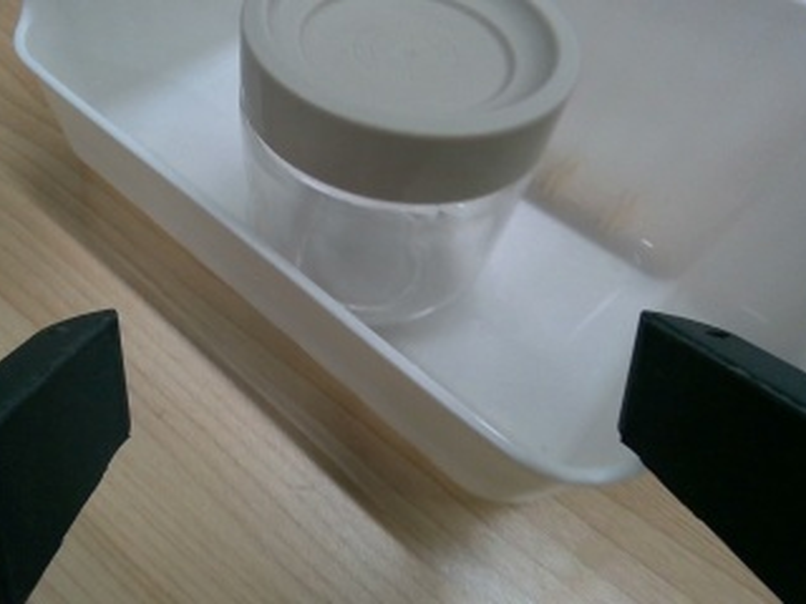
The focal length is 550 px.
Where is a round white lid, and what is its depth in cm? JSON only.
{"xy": [409, 91], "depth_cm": 12.3}
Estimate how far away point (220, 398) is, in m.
0.170
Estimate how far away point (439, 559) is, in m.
0.149
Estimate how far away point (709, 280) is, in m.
0.186
